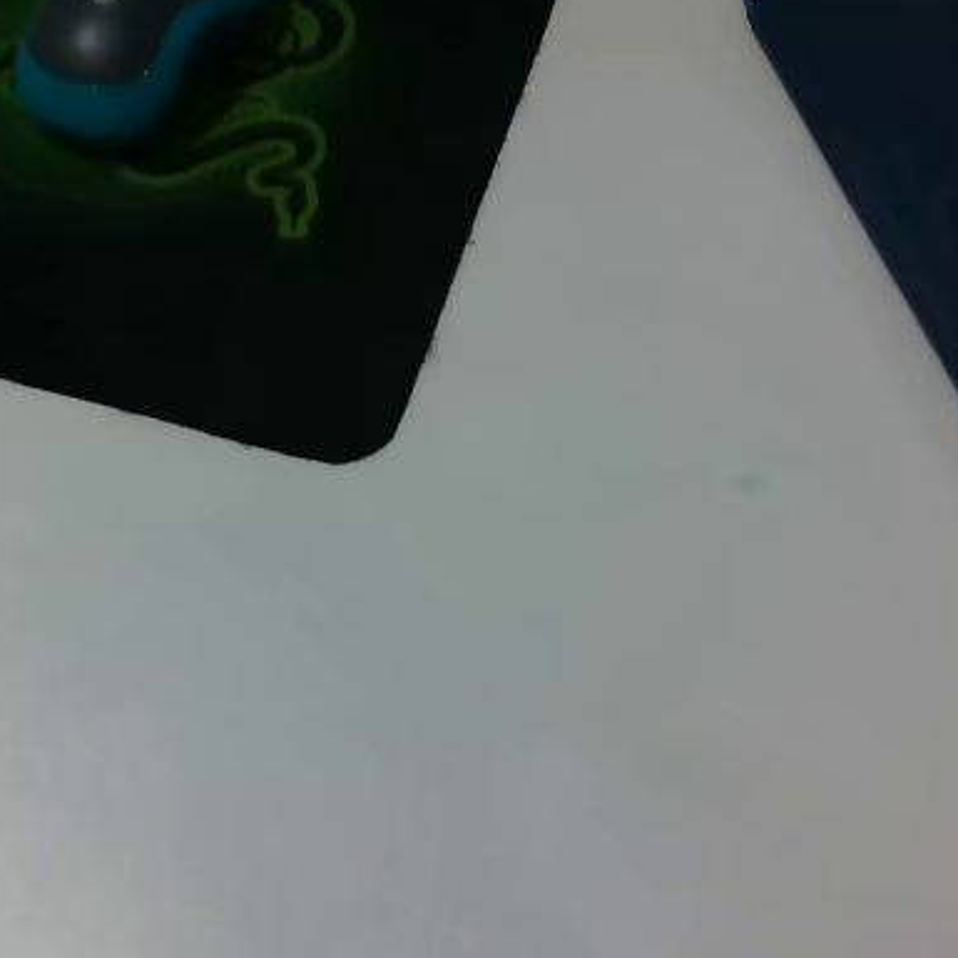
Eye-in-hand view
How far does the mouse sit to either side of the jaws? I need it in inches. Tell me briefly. Around 2.6 in left.
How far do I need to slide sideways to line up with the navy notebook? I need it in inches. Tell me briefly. Around 7.1 in right.
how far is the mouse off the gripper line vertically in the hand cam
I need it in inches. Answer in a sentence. That's 1.2 in up, gripper frame.
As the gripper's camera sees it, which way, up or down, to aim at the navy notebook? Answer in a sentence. Shift up.
